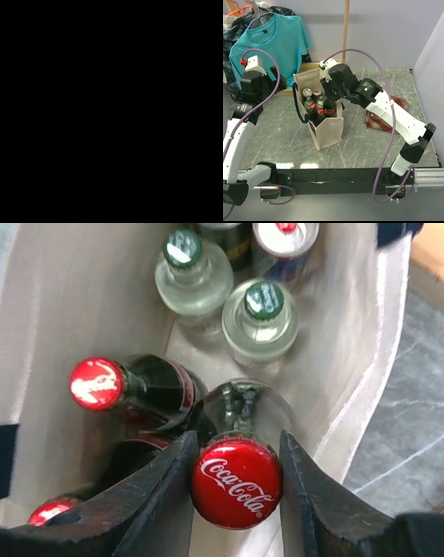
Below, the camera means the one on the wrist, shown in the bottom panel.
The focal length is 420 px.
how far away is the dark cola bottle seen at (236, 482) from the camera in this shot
It's about 9.7 centimetres away.
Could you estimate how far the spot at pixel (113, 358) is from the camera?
Roughly 33.7 centimetres from the viewpoint.
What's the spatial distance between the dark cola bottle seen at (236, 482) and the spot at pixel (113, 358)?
~26.0 centimetres
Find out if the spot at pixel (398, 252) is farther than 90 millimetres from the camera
yes
